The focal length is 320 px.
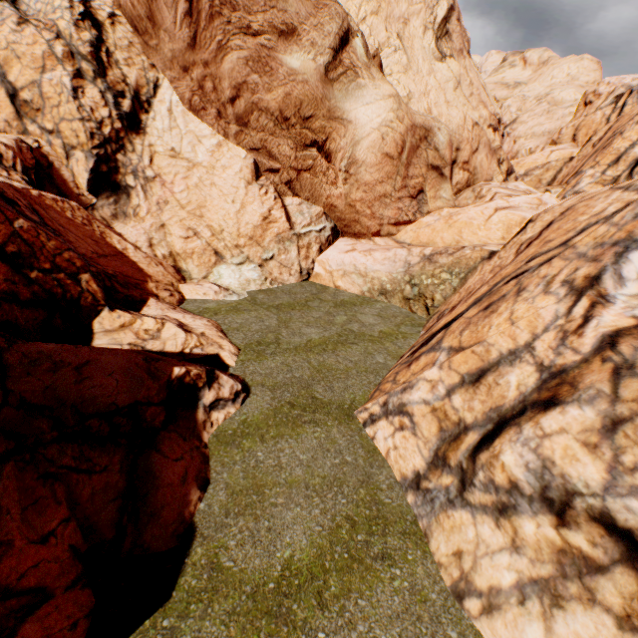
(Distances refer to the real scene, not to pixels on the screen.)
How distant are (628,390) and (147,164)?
57.9ft

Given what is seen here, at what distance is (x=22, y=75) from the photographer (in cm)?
1259

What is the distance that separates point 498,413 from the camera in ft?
17.2

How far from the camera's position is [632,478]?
350cm

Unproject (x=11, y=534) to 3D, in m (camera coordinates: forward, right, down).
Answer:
(4.07, -3.92, 2.75)

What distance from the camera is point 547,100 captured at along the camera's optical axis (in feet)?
149

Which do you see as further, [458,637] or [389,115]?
[389,115]

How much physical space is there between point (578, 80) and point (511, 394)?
65821mm

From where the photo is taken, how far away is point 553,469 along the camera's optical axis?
411cm

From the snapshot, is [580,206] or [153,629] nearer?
[153,629]

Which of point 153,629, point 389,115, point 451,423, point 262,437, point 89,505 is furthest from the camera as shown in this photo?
point 389,115

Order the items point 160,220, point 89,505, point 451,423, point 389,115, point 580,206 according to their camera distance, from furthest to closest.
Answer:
point 389,115 → point 160,220 → point 580,206 → point 451,423 → point 89,505

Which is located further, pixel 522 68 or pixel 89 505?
pixel 522 68

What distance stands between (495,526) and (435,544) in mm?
1184

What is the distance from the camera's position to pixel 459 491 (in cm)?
548

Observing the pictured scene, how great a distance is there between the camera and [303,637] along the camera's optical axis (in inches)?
166

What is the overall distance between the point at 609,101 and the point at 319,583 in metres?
52.2

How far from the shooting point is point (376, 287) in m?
15.1

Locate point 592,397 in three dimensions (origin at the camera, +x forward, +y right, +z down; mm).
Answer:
(4043, 3468, 992)

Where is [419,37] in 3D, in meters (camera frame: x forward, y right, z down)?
(19.41, 6.09, -17.13)

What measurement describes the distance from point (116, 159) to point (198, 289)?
718cm

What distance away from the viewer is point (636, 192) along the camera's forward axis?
694cm

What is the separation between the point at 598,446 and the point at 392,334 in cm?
845
